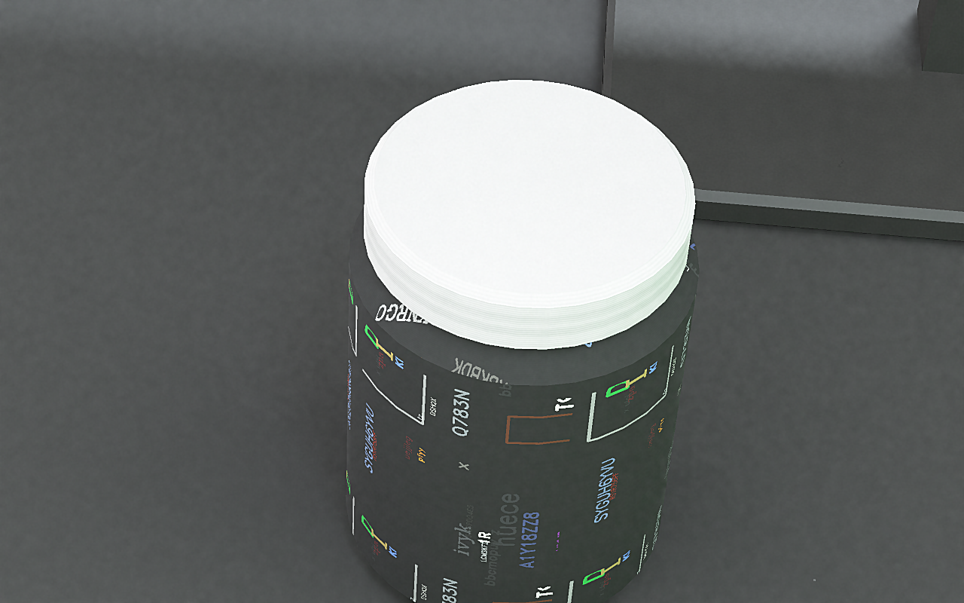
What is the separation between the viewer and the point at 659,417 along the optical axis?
0.49 metres

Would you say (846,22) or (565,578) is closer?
(565,578)

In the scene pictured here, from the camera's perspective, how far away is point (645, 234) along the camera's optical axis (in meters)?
0.46

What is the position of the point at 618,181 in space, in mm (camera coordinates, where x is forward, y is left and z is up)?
(474, -26, 23)

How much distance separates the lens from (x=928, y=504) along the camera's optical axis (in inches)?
21.76

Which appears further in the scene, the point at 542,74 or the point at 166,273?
the point at 542,74

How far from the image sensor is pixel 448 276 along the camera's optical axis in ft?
1.49

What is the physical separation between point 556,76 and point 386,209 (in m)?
0.19

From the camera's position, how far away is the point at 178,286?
0.59 meters

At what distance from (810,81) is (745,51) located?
0.063ft

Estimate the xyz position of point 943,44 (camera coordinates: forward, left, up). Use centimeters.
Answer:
(63.6, -11.9, 6.6)

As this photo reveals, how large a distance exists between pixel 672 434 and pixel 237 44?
201 mm

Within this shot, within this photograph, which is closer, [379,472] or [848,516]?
[379,472]

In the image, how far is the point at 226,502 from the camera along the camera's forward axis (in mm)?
544

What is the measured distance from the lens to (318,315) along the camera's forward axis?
1.918 feet

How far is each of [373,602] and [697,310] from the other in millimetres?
117

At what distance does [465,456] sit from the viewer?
480 mm

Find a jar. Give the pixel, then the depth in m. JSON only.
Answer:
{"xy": [517, 344], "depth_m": 0.459}
